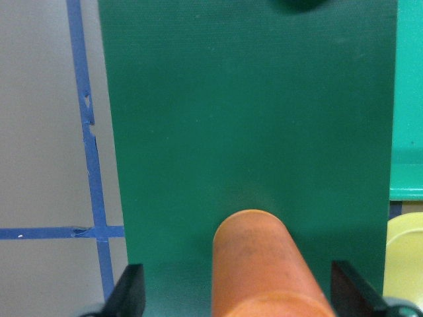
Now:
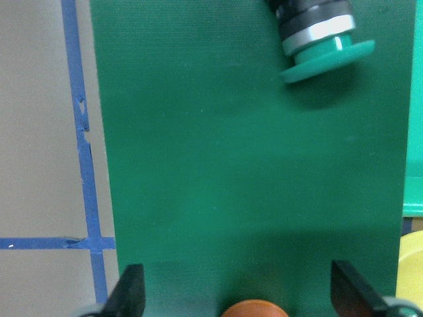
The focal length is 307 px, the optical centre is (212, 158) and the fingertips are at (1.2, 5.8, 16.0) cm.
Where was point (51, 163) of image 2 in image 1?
[57, 156]
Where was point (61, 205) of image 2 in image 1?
[68, 197]
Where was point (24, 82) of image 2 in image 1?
[31, 78]
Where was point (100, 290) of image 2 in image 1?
[107, 277]
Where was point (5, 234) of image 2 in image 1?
[15, 225]
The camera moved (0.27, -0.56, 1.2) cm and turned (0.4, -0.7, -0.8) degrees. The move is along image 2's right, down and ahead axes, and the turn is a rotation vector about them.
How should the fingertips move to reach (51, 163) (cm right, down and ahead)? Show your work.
In image 1: (57, 156)
Lens distortion: small
Corrected for the turn = (57, 156) rotated by (-0.4, 0.7, 0.8) degrees = (62, 156)
Parallax in x = 62 - 51 = 11 px
Pixels from centre = 62 - 212 = -150 px
Depth = (focal length * move right - pixels from centre * move ahead) / parallax = (307 * 0.27 - (-150) * 1.2) / 11 = (82.89 - (-180)) / 11 = 262.89 / 11 = 23.9 cm
Right of the camera = (x - centre x) * depth / focal length = (51 - 212) * 23.9 / 307 = -12.5 cm
Down from the camera = (y - centre y) * depth / focal length = (163 - 158) * 23.9 / 307 = 0.4 cm
From the fingertips = (right, down, depth) - fingertips = (-12.5, 0.4, 23.9) - (1.2, 5.8, 16.0) = (-13.7, -5.4, 7.9) cm
Between the fingers? no
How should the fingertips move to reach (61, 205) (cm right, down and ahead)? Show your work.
In image 1: (68, 197)
Lens distortion: small
Corrected for the turn = (68, 197) rotated by (-0.4, 0.7, 0.8) degrees = (72, 197)
Parallax in x = 72 - 61 = 11 px
Pixels from centre = 72 - 212 = -140 px
Depth = (focal length * move right - pixels from centre * move ahead) / parallax = (307 * 0.27 - (-140) * 1.2) / 11 = (82.89 - (-168)) / 11 = 250.89 / 11 = 22.8 cm
Right of the camera = (x - centre x) * depth / focal length = (61 - 212) * 22.8 / 307 = -11.2 cm
Down from the camera = (y - centre y) * depth / focal length = (205 - 158) * 22.8 / 307 = 3.5 cm
From the fingertips = (right, down, depth) - fingertips = (-11.2, 3.5, 22.8) - (1.2, 5.8, 16.0) = (-12.4, -2.3, 6.8) cm
Between the fingers? no
